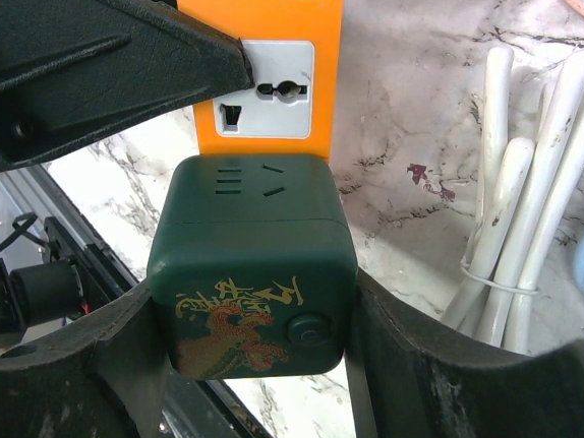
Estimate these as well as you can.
Question: Taking the point at (484, 329) as the closer one, how much farther is the point at (119, 167)?
Answer: about 8.7 inches

Question: How far off is the point at (169, 23) from whoever took this picture?
Answer: about 4.3 inches

Question: How far does the point at (119, 167) sit from the point at (169, 23)?
Answer: about 11.1 inches

Question: Find the depth of the point at (534, 203).
Answer: about 4.9 inches

Question: Who's farther from the camera here, the point at (156, 106) or the point at (461, 102)?
Answer: the point at (461, 102)

Question: What depth would a depth sensor at the camera report for the point at (241, 4)?
Answer: about 4.5 inches

